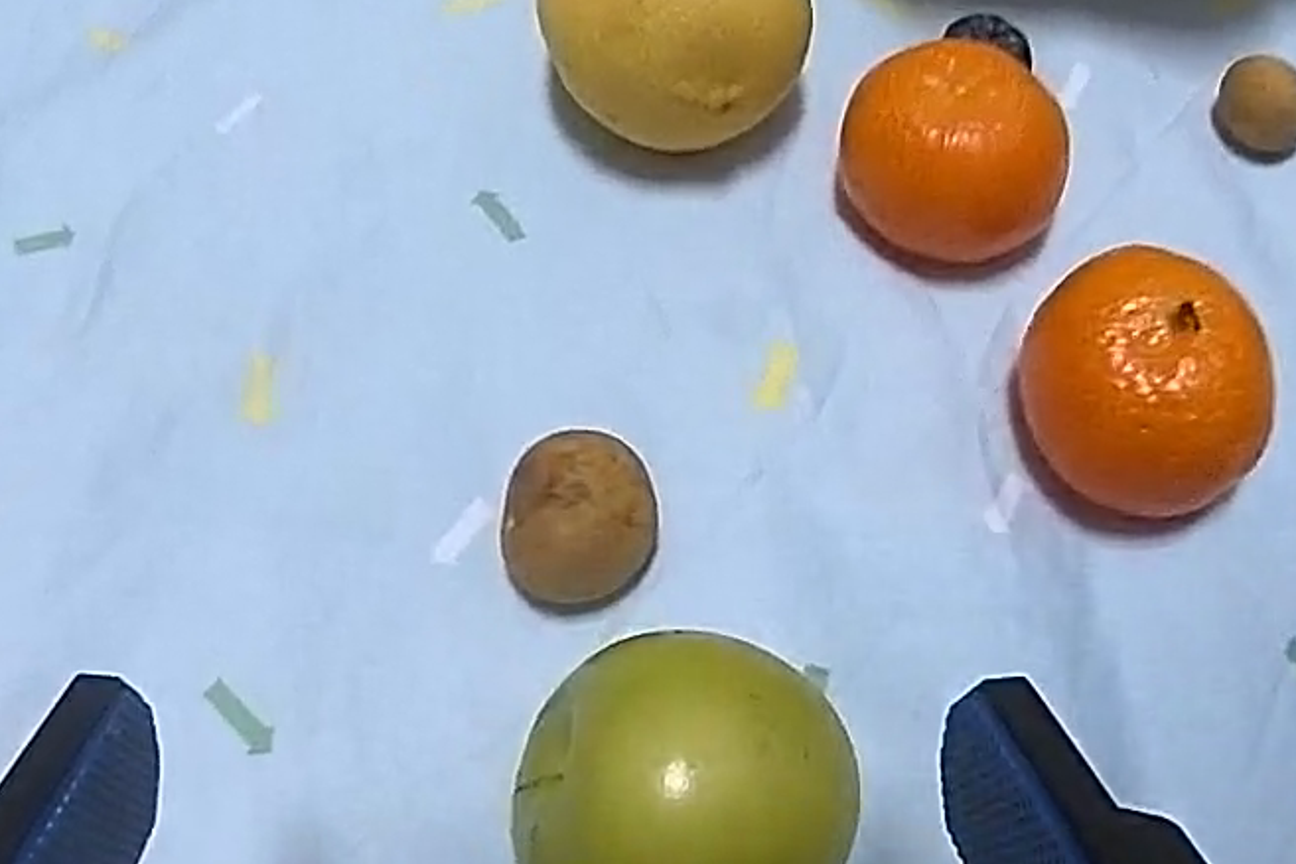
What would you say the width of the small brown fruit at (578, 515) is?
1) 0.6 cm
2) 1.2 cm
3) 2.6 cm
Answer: 3
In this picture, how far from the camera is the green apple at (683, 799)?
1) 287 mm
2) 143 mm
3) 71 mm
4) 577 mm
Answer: 2
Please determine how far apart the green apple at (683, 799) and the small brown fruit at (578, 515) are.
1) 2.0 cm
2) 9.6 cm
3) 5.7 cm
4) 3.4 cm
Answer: 3
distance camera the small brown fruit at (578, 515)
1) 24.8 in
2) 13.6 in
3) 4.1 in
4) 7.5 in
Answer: 4
